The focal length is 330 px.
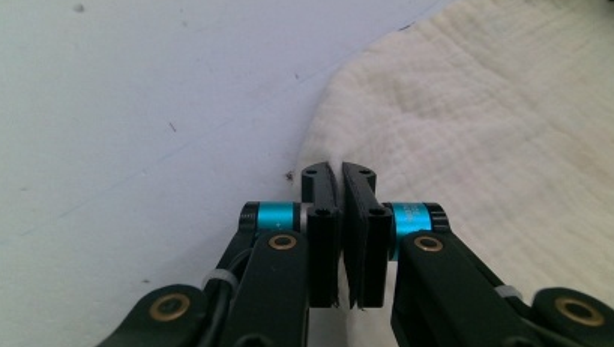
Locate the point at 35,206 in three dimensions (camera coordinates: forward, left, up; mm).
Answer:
(121, 103, -13)

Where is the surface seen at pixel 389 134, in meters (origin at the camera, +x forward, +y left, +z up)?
(0.150, -0.038, 0.018)

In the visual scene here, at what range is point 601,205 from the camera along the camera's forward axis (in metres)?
0.144

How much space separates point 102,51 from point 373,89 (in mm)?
138

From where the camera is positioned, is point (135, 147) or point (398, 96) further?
point (398, 96)

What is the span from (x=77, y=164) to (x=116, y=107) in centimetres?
3.2

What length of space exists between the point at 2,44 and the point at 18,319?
0.139 metres

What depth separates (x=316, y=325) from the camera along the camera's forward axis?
0.348 feet

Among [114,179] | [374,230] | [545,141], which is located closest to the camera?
[374,230]

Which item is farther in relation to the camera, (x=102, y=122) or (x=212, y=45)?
(x=212, y=45)

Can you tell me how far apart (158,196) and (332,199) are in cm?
7.7

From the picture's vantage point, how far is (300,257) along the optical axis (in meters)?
0.066

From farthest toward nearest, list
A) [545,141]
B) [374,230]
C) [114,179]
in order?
[545,141], [114,179], [374,230]

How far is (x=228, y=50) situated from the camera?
0.172m

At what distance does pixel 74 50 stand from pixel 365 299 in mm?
182

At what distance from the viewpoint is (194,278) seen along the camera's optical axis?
11.4 cm

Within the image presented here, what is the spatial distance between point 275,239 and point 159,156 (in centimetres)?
8.8

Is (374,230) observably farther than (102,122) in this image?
No

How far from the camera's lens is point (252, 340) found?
1.86 inches

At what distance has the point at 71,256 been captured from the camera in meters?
0.114

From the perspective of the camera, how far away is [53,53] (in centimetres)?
16.1

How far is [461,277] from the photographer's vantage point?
61 millimetres

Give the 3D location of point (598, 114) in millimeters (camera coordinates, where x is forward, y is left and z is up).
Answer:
(171, -152, 31)
